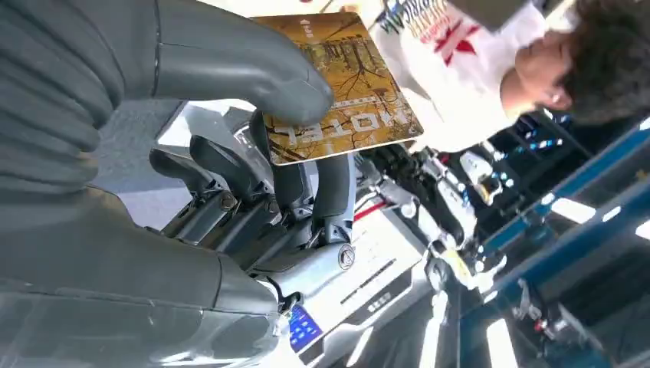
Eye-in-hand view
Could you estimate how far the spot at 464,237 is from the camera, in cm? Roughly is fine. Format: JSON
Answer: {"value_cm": 191}
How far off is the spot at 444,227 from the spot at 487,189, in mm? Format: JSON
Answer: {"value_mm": 2252}
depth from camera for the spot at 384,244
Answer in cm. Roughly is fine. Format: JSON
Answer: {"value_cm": 643}
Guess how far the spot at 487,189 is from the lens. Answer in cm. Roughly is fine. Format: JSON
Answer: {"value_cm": 380}
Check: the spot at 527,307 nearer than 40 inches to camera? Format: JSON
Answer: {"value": false}
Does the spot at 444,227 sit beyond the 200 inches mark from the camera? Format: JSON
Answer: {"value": false}
